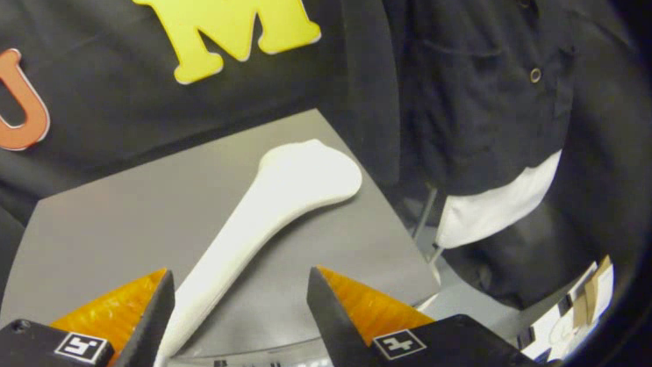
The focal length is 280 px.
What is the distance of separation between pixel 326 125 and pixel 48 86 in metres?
0.623

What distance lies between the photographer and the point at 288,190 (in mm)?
231

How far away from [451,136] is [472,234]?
0.255 m

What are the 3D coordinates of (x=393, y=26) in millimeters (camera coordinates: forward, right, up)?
(283, 97, 206)

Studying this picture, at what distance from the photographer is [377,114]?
356 millimetres

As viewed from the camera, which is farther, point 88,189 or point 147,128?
point 147,128

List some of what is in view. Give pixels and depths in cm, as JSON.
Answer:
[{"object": "black garment", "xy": [463, 46], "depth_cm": 26.9}]

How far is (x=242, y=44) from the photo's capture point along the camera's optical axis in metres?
0.523

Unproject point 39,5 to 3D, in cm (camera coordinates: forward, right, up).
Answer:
(21.8, -54.2, 42.6)

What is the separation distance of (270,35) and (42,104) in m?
0.583

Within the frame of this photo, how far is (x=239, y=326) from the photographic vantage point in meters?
0.187

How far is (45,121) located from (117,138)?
21.0 centimetres

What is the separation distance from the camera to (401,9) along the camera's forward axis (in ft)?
0.863

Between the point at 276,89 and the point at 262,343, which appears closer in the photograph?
the point at 262,343

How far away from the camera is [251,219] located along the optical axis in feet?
0.669

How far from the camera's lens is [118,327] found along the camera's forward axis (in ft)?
0.230

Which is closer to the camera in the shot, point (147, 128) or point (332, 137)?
point (332, 137)

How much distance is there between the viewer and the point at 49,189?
1.702 ft
